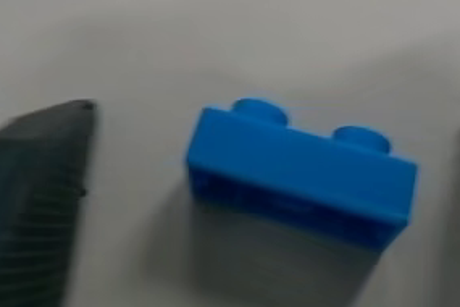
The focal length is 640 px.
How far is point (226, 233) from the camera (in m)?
0.099
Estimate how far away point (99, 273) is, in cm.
9.5
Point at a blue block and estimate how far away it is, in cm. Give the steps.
Pixel: (339, 185)
Opposite edges: (193, 137), (410, 200)
Size in the image = √((410 − 193)² + (200 − 137)²) = 226 px
Actual size ≈ 3.0 cm
Depth = focal length × actual size / size in the image = 640 × 3.0 / 226 = 8.5 cm
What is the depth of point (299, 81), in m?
0.108
